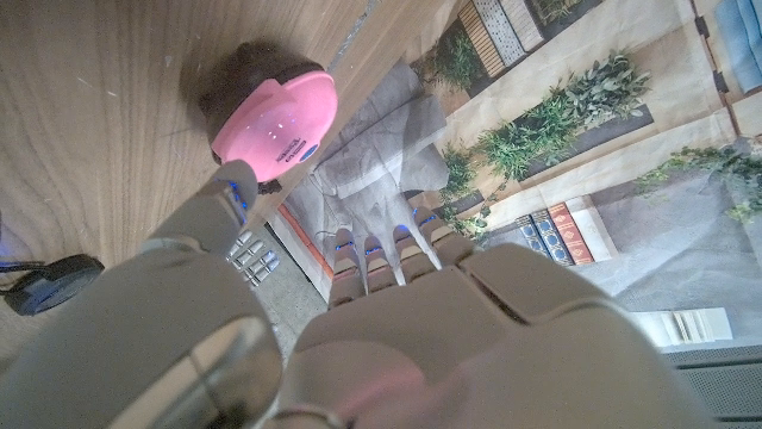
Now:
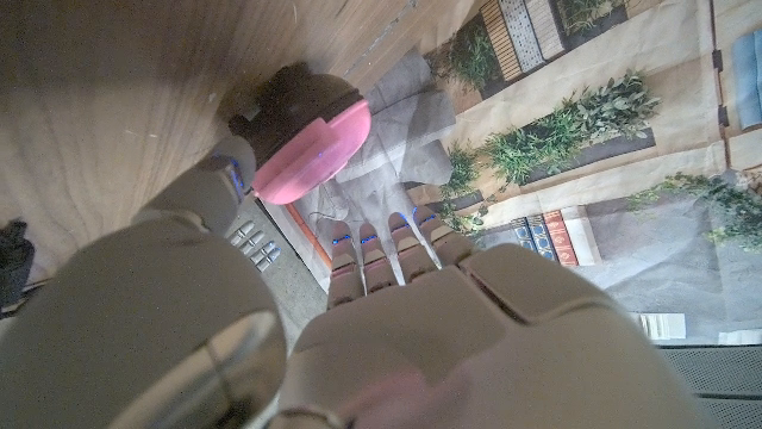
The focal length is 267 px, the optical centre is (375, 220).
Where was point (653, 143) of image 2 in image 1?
[650, 120]
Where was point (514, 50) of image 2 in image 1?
[495, 47]
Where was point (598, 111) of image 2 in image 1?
[587, 95]
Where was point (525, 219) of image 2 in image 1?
[530, 216]
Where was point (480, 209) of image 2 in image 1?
[482, 209]
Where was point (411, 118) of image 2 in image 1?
[404, 127]
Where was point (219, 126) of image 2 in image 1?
[189, 104]
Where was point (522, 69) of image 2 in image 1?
[504, 64]
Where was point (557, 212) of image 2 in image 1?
[562, 205]
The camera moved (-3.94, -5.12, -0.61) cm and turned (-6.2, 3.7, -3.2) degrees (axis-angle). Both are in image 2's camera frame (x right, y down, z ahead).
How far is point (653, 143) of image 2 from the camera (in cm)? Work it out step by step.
In image 1: (650, 120)
Lens distortion: small, but non-square pixels can throw off triangulation
Depth ≈ 43.4 cm
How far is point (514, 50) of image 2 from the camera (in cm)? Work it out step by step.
In image 1: (495, 47)
Lens distortion: small, but non-square pixels can throw off triangulation
Depth ≈ 45.2 cm
